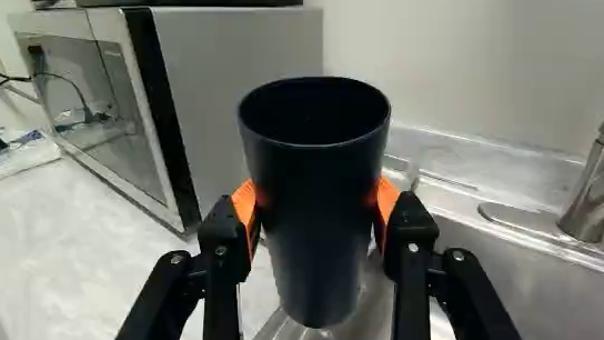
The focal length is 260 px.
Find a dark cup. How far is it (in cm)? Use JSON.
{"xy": [315, 191], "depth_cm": 11.0}
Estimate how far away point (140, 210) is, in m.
0.461
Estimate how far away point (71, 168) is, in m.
0.585
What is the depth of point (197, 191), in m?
0.371
